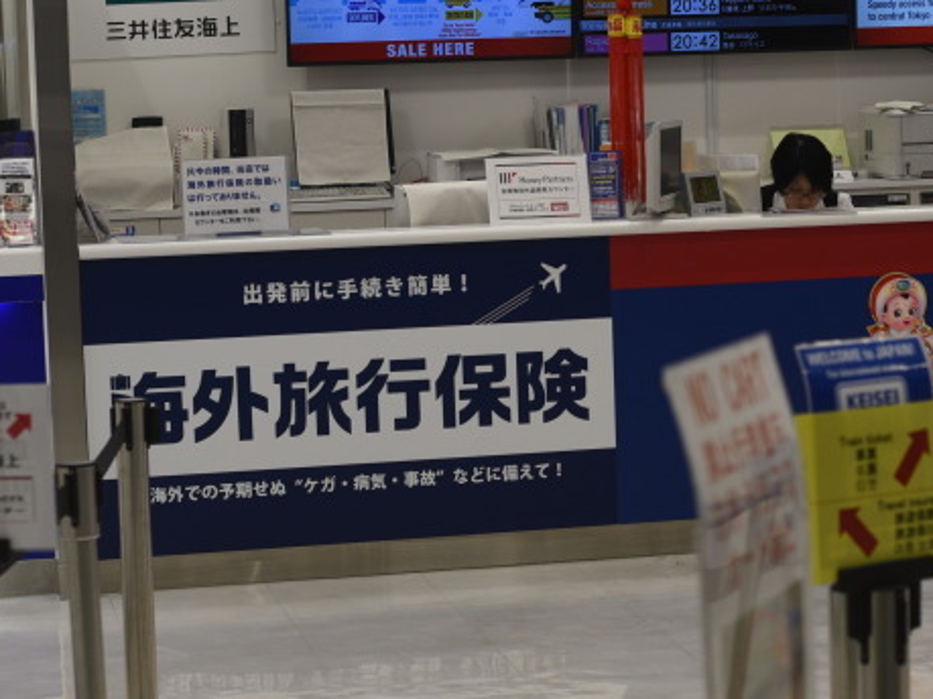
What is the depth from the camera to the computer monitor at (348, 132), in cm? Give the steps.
Opposite edges: (292, 137), (391, 137)
Physical size across the view ≈ 34.9 cm
Apparent size = 391 − 292 = 99 px
Focal length ≈ 2890 px
Depth = focal length × physical size / apparent size = 2890 × 34.9 / 99 = 1018.8 cm
